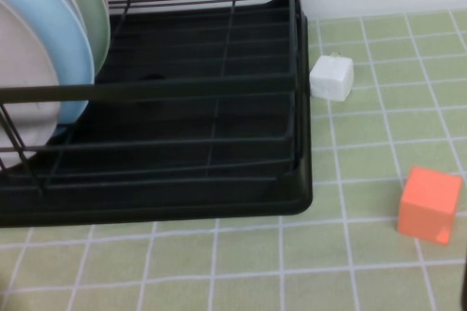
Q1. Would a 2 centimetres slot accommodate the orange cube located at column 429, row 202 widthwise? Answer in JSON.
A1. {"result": false}

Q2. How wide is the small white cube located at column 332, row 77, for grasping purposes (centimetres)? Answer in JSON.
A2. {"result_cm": 4.7}

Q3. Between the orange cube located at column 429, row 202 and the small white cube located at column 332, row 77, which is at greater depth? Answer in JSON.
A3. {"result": "small white cube"}

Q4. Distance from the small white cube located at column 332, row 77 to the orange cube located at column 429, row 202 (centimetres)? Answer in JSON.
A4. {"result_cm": 19.1}

